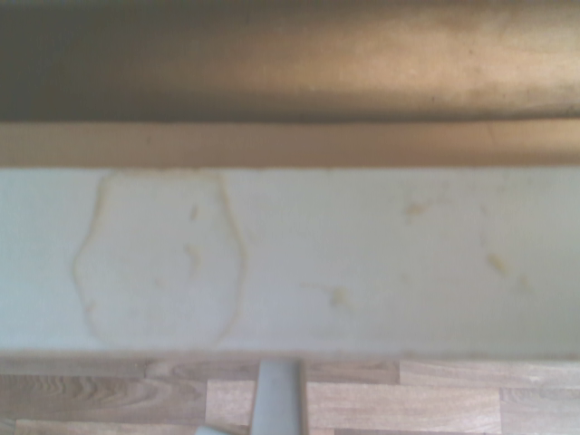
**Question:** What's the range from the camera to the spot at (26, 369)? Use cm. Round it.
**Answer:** 86 cm.

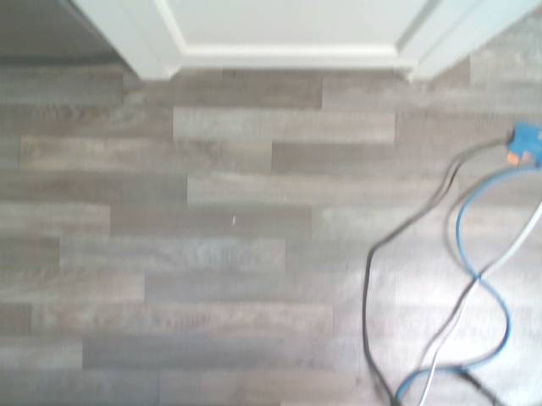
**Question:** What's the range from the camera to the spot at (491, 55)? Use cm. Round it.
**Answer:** 103 cm.

